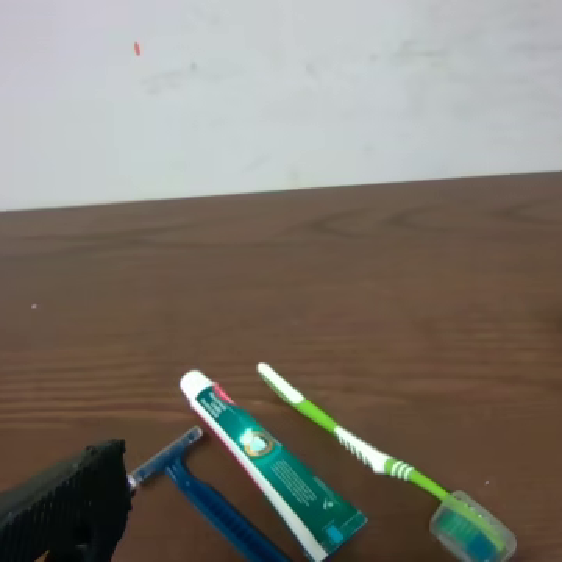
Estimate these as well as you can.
Q: To push the green toothbrush at (472, 533) toward the Pantene tube at (322, 520), which side of the green toothbrush at (472, 533) does my hand go on, left or right, from the camera's view?
A: right
Q: Rotate the picture 270 degrees clockwise. Does the green toothbrush at (472, 533) end up below or above the Pantene tube at (322, 520)?
A: above
